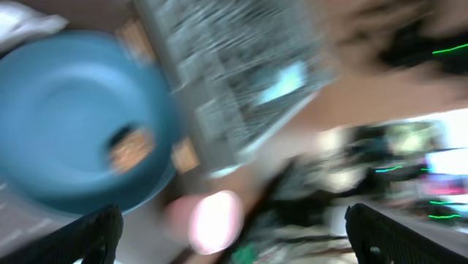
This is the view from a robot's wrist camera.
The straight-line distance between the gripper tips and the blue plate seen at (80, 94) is 28cm.
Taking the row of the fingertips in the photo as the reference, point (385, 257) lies below it.
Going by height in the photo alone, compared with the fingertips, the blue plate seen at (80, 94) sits higher.
